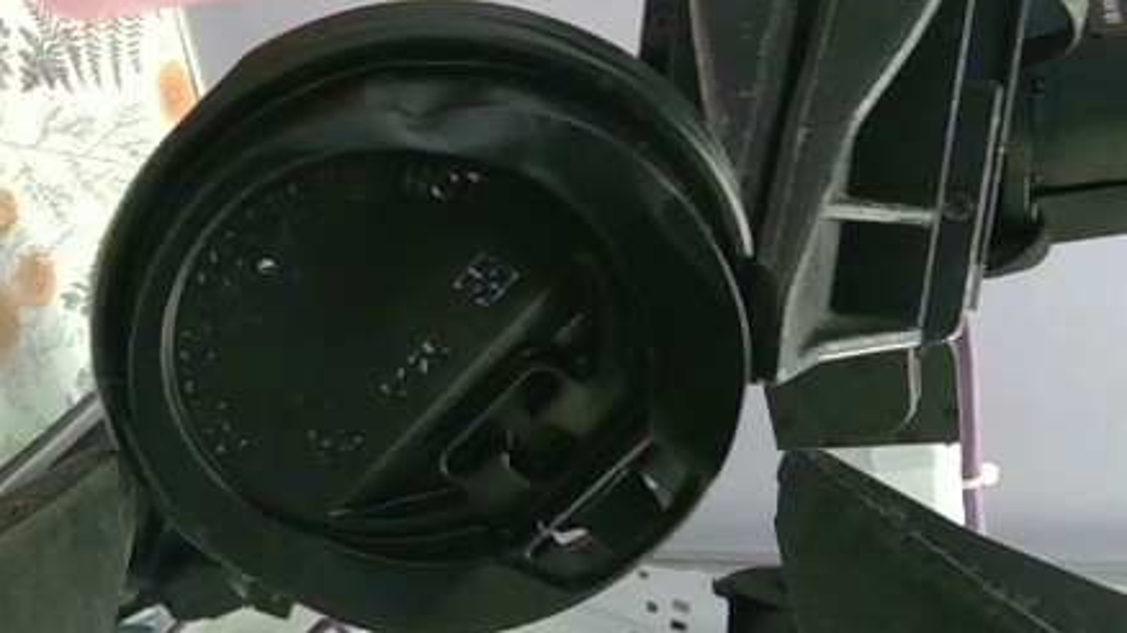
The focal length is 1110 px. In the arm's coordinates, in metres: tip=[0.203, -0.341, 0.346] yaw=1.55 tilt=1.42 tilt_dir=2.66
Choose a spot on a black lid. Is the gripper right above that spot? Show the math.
Black lid: pixel (425, 325)
Going straight down, the gripper lands at: (457, 457)
Gap right in the image: about -0.017 m
Gap up in the image: about 0.015 m
Image right, in the arm's axes = (cos(yaw), sin(yaw)) = (cos(1.55), sin(1.55)) = (0.021, 1.000)
Image up, in the arm's axes = (-sin(yaw), cos(yaw)) = (-1.000, 0.021)
Move = gap right * image right + gap up * image up = -0.017 * (0.021, 1.000) + 0.015 * (-1.000, 0.021) = (-0.015, -0.017) m
New position = tip + move = (0.203, -0.341) + (-0.015, -0.017) = (0.188, -0.358) m
Length of the move = sqrt((-0.015)^2 + (-0.017)^2) = 0.023 m
Lined up (within 0.02 m)? 0.023 >= 0.02, so no
